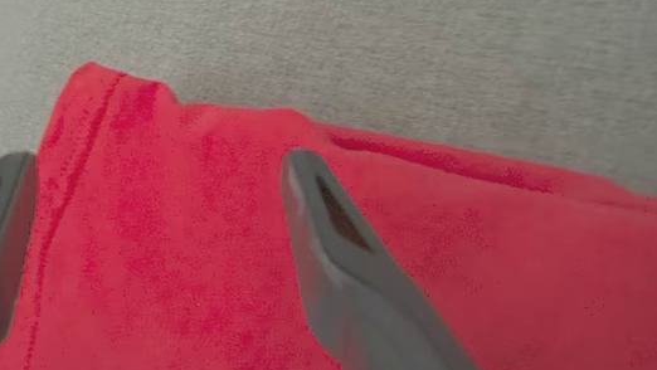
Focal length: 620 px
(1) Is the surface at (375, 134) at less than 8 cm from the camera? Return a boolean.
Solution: False
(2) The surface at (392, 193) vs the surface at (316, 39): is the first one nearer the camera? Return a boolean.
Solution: True
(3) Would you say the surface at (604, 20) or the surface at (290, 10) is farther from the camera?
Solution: The surface at (290, 10)
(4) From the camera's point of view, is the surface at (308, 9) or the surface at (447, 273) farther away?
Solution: The surface at (308, 9)
